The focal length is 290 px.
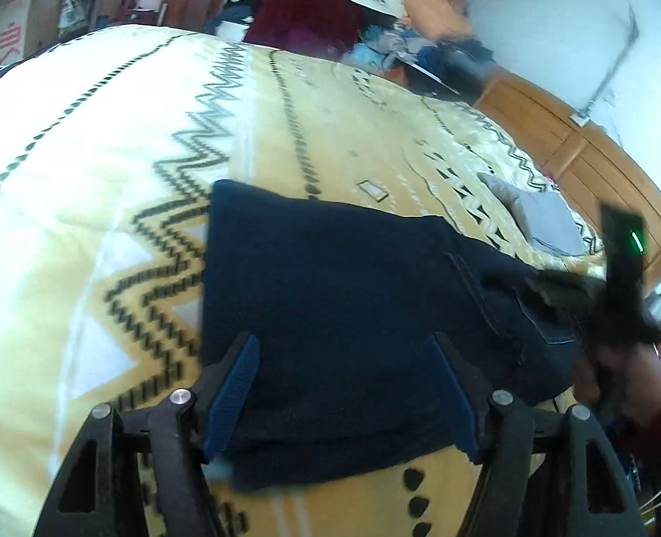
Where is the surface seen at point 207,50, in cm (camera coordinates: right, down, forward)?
(-35.6, -61.6, 60.8)

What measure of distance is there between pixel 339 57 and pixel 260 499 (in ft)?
5.837

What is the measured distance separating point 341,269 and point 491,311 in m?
0.169

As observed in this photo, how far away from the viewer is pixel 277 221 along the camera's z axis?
23.8cm

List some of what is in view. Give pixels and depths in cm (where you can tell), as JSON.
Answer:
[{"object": "yellow patterned bedcover", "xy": [80, 178]}, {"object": "wooden headboard", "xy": [582, 153]}, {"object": "folded grey garment", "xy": [543, 221], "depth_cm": 63.9}]

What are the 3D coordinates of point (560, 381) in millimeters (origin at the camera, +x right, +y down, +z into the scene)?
(273, 135, 251)

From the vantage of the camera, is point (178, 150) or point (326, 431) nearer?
point (326, 431)

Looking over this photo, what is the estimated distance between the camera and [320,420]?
143 millimetres

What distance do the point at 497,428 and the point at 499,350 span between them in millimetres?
221

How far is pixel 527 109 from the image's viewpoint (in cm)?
111.7

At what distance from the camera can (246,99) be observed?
0.448 m

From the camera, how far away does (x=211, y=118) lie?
1.166ft

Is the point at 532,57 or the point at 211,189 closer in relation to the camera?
the point at 211,189

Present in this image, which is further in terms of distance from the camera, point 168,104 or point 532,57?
point 532,57

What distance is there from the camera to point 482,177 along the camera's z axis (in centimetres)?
79.9

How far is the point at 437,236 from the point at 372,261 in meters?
0.117

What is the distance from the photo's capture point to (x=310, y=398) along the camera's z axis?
15.2cm

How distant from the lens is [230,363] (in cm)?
9.1
